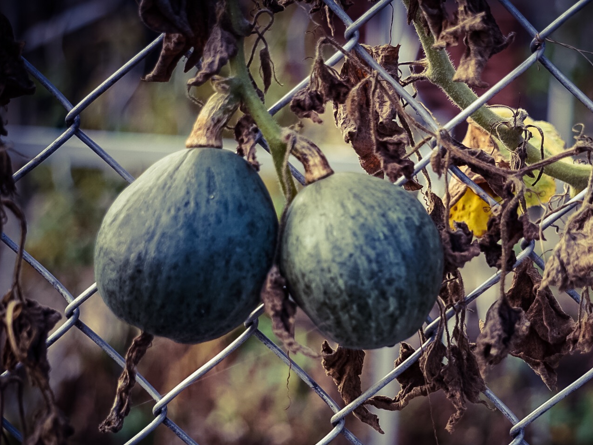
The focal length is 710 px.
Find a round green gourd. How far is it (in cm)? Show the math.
Pixel: (188, 246)
Edge pixels: (139, 328), (241, 158)
Apparent size = sqrt((241 - 139)**2 + (328 - 158)**2) = 198 px
Real size ~ 7.0 cm
Distance = focal length * real size / apparent size = 710 * 7.0 / 198 = 25.1 cm
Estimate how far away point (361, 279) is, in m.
0.243
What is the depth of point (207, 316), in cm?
25.1
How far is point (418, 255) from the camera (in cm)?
25.0
